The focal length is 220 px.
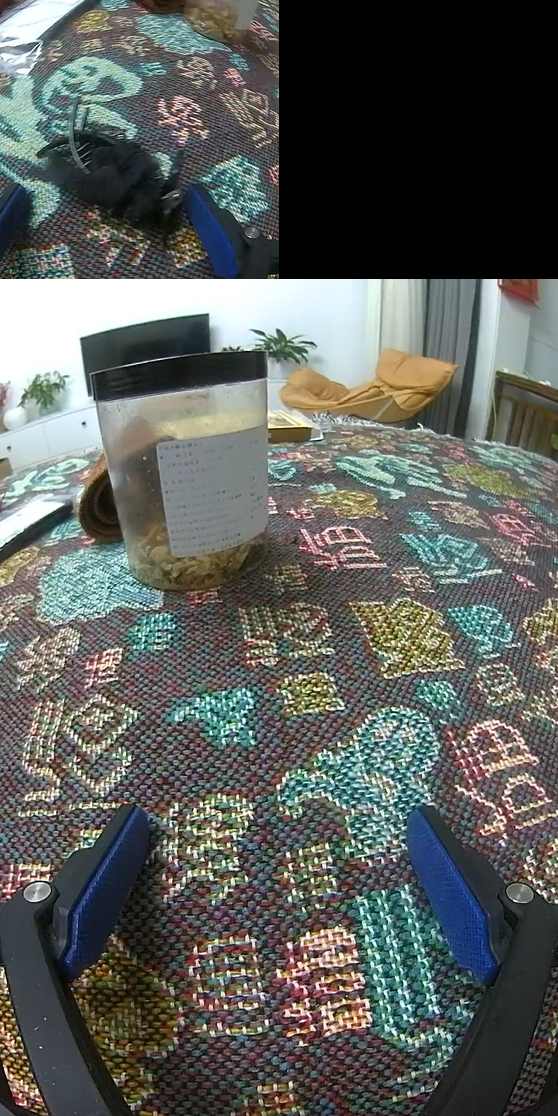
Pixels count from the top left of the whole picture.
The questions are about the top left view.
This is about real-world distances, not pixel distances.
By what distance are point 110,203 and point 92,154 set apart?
0.090 ft

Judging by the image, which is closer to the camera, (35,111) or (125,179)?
(125,179)

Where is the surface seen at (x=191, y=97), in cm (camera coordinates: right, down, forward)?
(3.9, -3.0, 15.8)

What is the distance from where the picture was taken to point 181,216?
0.11 metres

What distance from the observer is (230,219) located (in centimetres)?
8.4

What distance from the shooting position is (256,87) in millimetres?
174

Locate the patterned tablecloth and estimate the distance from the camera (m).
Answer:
[193,79], 0.168 m

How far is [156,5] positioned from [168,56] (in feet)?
0.28

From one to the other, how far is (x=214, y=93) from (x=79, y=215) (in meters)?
0.13

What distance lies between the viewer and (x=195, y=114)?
14.9 centimetres

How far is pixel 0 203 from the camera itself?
0.08 m

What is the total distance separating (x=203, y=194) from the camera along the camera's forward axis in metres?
0.10

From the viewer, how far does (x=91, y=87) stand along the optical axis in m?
0.15

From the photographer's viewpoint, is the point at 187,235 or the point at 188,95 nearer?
the point at 187,235

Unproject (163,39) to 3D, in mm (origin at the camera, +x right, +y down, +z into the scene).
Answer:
(25, -93, 195)

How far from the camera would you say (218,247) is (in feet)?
0.25

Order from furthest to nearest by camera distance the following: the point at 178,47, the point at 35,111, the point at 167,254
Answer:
the point at 178,47
the point at 35,111
the point at 167,254

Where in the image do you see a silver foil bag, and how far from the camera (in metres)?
(32, 24), 0.180 metres

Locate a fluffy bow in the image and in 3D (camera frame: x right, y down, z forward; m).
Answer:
(113,172), at (-0.012, 0.015, 0.103)

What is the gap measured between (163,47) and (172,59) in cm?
1.8
